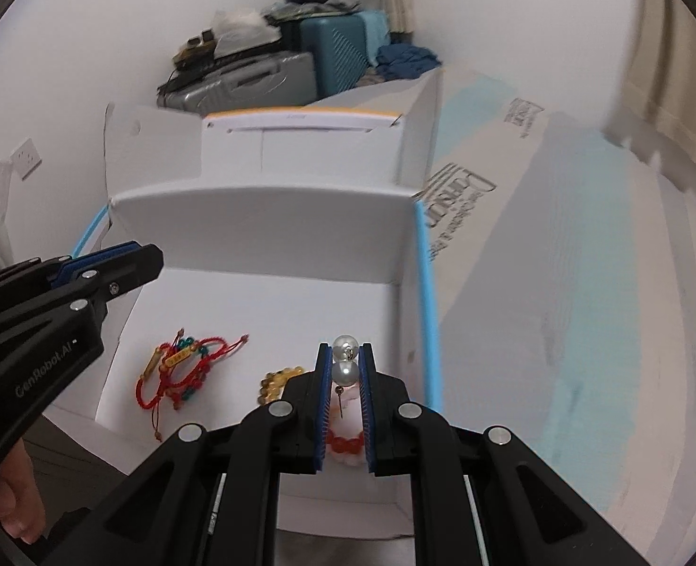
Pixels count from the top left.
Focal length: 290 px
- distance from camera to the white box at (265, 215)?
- 253 millimetres
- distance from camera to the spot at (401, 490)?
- 185 millimetres
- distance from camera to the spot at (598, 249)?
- 353 millimetres
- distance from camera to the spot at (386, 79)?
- 834 millimetres
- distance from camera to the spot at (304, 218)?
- 252 millimetres
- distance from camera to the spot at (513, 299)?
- 300 millimetres
